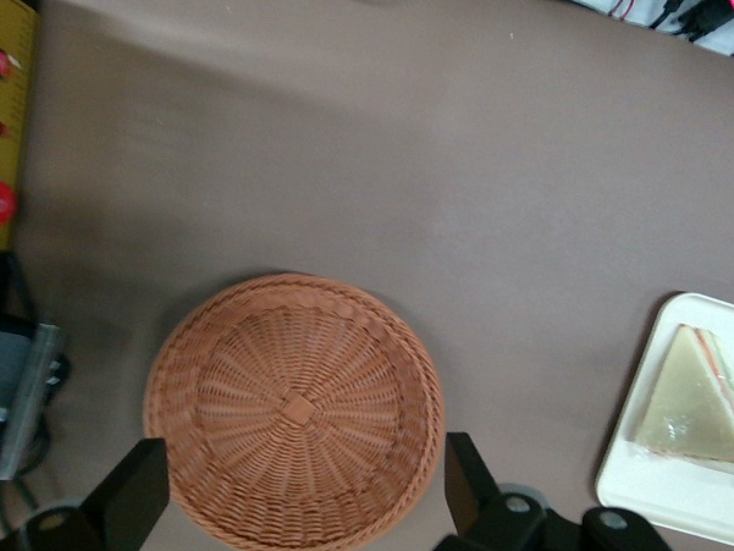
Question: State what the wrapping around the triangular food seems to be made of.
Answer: It seems to be made of clear plastic.

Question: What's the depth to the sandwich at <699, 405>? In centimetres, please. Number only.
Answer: 52.5

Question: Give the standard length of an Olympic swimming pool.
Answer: 50 metres

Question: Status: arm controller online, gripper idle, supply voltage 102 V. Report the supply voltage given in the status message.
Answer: The supply voltage is 102 V.

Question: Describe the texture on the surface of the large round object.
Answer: A woven wicker pattern

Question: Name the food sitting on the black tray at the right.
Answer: The tray is white, and it holds a sandwich.

